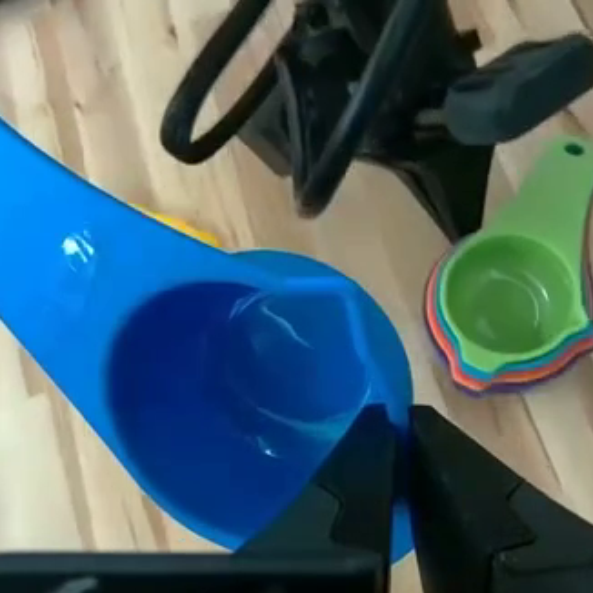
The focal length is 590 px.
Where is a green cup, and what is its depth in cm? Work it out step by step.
Pixel: (508, 299)
Edge pixels: (491, 222), (587, 309)
Size in the image = sqrt((587 - 491)^2 + (309 - 222)^2) = 130 px
Real size: about 6.5 cm
Depth = focal length * real size / size in the image = 590 * 6.5 / 130 = 29.5 cm
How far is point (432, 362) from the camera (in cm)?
34.8
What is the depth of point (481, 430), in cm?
33.5
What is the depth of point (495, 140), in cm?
21.6
